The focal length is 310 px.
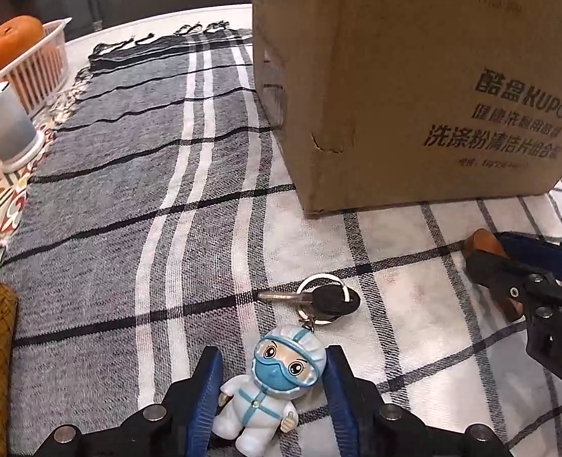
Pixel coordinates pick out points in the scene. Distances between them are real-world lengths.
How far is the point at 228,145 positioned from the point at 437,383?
0.591 feet

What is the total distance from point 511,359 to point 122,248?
0.708 feet

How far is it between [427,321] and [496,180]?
0.110 m

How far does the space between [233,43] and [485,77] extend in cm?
29.5

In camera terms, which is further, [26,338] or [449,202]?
[449,202]

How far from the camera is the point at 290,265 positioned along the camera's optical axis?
0.146 meters

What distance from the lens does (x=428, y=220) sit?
0.557 ft

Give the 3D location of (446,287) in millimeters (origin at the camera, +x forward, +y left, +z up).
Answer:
(144, -87, -28)

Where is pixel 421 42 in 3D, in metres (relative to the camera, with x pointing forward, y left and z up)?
(0.086, -0.048, 0.067)

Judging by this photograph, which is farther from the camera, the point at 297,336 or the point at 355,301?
the point at 355,301

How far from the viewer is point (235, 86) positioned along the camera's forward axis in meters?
0.243

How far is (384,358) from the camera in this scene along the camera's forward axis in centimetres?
12.2

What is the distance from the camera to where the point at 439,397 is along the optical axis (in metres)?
0.111

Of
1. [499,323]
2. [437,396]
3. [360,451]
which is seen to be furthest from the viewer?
[499,323]

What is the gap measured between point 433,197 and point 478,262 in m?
0.050

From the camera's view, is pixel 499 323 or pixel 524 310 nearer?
pixel 524 310

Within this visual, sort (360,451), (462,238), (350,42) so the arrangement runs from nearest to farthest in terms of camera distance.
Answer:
(360,451), (350,42), (462,238)

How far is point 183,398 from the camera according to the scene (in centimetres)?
7.7

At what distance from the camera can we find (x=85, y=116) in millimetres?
222

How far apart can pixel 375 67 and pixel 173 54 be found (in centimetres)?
28.9

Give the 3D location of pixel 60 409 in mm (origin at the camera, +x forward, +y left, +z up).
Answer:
(96, 101, -77)

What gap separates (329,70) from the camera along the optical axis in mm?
96

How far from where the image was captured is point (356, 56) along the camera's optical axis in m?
0.090
